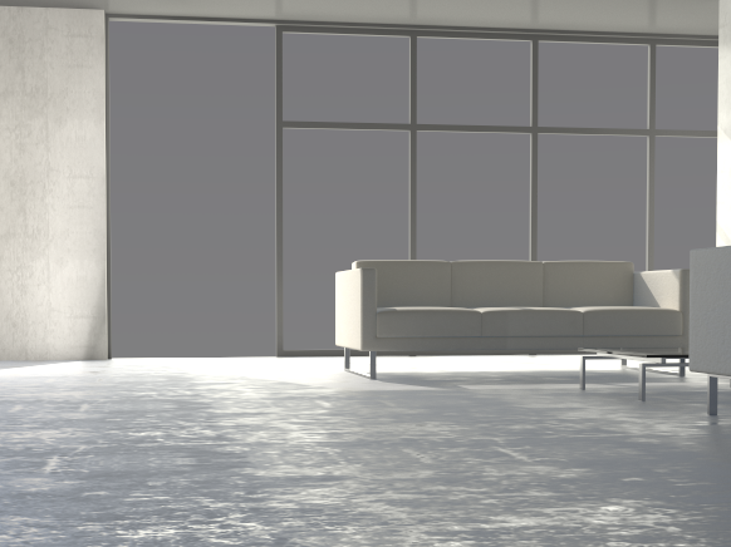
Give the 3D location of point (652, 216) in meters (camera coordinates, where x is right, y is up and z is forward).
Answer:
(2.25, 0.44, 8.94)

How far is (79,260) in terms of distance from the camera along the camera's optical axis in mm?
7895

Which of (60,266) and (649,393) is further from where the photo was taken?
(60,266)

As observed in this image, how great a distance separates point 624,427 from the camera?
3627 mm

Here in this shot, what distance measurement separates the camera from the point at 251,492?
2.33 meters

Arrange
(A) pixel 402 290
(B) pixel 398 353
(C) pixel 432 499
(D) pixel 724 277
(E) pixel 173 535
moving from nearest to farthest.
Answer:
(E) pixel 173 535, (C) pixel 432 499, (D) pixel 724 277, (A) pixel 402 290, (B) pixel 398 353

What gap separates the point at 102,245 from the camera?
7932 mm

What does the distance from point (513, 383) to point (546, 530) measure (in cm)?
369

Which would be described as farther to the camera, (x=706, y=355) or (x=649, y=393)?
(x=649, y=393)

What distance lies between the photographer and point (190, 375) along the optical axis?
20.2 ft

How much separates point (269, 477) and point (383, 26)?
6.40m

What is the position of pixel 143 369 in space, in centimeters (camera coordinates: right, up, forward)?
(-136, -59, 675)

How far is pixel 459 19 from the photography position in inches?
331

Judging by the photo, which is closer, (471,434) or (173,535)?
(173,535)

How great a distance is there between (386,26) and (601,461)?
20.1 feet

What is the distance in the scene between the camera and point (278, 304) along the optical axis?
8.34 m

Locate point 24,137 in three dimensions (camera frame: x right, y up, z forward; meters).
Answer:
(-2.41, 0.96, 7.85)

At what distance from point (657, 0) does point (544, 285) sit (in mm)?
2516

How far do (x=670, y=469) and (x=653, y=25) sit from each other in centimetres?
658

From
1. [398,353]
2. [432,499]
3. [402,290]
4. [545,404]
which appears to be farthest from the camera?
[398,353]

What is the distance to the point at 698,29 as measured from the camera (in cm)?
881

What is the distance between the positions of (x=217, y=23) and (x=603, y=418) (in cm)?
534

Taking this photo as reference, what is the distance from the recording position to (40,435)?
332 cm
